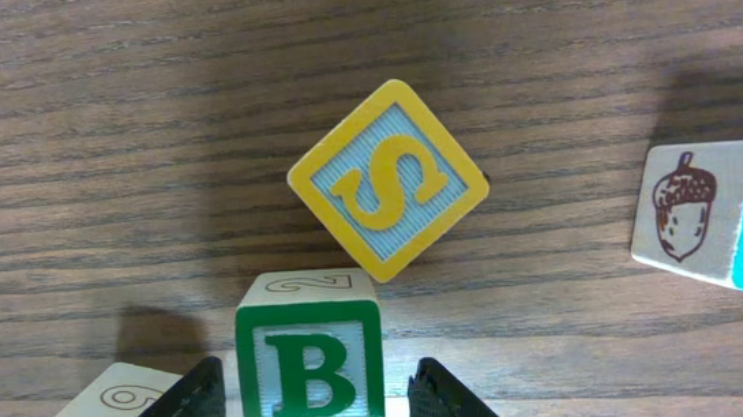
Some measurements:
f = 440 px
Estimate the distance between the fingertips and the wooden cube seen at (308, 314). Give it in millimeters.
~17 millimeters

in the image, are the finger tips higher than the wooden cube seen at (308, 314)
no

